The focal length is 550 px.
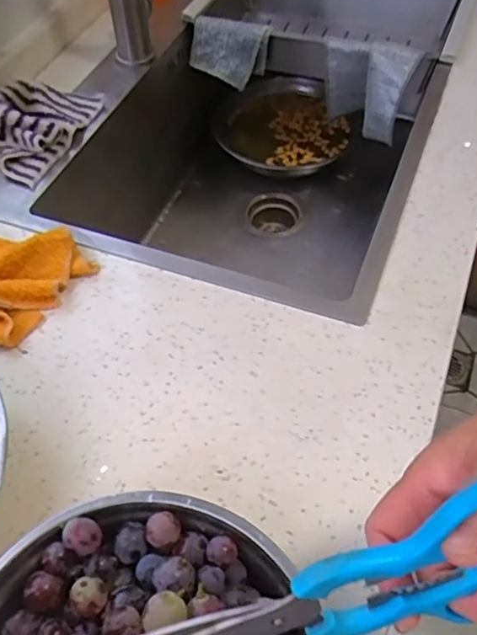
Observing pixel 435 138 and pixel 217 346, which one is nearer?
pixel 217 346

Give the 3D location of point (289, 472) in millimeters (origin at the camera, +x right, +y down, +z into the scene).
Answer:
(39, 118, 416)

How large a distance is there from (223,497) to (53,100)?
1.722 ft

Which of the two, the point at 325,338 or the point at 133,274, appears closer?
the point at 325,338

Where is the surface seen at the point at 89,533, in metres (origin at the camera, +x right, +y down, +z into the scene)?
(-0.090, 0.131, 0.327)

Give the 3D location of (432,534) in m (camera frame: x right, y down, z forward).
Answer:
(0.075, 0.084, 0.211)

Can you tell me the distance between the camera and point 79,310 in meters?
0.511

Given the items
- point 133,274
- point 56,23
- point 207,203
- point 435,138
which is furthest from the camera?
point 207,203

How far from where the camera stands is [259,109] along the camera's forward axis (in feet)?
3.156

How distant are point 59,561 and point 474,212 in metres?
0.496

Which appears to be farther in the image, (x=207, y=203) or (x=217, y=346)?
(x=207, y=203)

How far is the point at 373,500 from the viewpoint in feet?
1.326

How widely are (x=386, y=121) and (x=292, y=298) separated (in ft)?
1.254

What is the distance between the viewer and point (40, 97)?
2.216 ft

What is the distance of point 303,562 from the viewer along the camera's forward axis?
37.6 centimetres

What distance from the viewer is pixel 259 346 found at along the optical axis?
483 mm

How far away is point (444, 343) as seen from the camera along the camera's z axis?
1.585ft

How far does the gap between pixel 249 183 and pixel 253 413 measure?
0.523 m

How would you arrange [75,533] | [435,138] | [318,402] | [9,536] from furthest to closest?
[435,138] → [318,402] → [9,536] → [75,533]

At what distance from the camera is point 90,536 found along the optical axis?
32.7 cm

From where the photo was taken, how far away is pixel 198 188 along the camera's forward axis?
899 millimetres

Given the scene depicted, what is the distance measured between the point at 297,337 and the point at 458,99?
39.6 centimetres

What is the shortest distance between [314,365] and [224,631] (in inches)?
10.77
